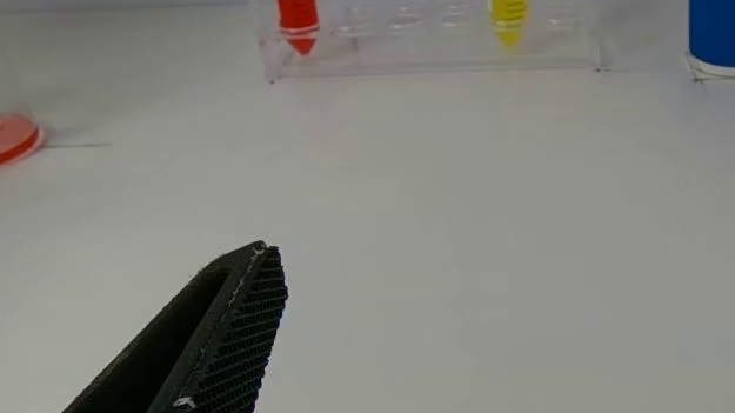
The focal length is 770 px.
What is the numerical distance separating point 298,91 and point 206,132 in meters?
0.073

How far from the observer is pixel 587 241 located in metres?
0.361

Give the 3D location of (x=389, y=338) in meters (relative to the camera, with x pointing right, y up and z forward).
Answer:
(0.010, -0.056, 0.323)

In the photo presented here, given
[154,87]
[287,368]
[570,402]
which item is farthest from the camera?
[154,87]

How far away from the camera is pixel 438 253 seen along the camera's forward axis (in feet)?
1.212

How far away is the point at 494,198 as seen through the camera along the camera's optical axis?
0.406 m

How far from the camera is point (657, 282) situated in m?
0.327

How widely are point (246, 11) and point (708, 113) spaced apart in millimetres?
423

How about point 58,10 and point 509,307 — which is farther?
point 58,10

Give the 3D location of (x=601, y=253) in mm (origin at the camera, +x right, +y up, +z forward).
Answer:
(111, -22, 350)

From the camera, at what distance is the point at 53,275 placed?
1.311ft

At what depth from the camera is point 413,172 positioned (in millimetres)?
439

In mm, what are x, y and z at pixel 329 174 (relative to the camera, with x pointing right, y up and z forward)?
(-19, 17, 449)

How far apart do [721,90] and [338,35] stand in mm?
272

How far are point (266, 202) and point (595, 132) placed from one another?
19.6 centimetres

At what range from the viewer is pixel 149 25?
0.714 metres

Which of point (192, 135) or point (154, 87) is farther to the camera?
point (154, 87)

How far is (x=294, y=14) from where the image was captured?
22.18 inches

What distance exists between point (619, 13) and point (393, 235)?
13.67 inches

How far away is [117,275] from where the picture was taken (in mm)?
392

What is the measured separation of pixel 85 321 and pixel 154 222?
80 mm

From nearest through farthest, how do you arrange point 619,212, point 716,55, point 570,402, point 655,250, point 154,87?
point 570,402 → point 655,250 → point 619,212 → point 716,55 → point 154,87

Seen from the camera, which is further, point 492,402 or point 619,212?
point 619,212
